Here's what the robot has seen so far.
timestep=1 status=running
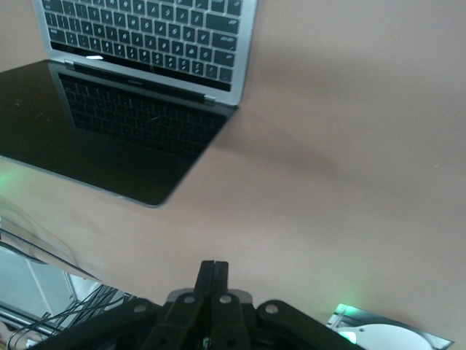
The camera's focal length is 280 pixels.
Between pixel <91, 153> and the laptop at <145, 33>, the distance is 7 in.
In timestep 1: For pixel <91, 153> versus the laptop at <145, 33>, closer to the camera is pixel <91, 153>.
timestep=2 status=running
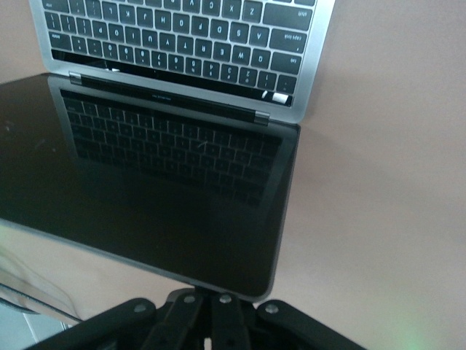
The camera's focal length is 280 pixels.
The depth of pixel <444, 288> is 14 in.
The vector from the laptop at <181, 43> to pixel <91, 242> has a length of 8 in.
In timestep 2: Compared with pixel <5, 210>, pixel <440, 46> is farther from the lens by 3 in.
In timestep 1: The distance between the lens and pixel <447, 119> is 12 in.
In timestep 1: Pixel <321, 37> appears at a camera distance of 12 in.
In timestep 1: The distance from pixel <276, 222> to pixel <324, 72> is 10 in.
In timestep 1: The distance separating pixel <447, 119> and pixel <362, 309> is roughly 15 in.
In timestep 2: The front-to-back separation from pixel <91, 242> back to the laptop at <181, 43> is 5 in.
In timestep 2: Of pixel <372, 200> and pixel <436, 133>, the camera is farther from pixel <372, 200>.
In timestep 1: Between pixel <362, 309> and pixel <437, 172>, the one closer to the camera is pixel <437, 172>.
